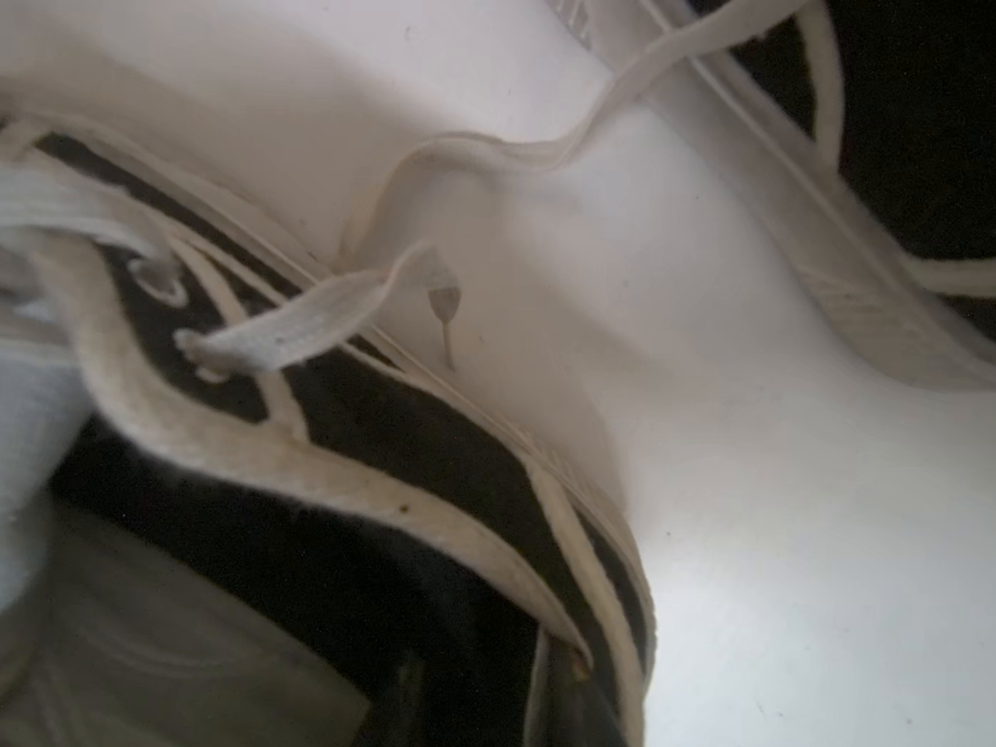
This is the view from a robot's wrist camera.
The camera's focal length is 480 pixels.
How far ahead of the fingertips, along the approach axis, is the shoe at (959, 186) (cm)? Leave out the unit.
3.3
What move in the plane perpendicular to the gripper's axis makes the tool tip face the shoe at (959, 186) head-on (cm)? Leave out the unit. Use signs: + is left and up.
(-8.8, 8.3)
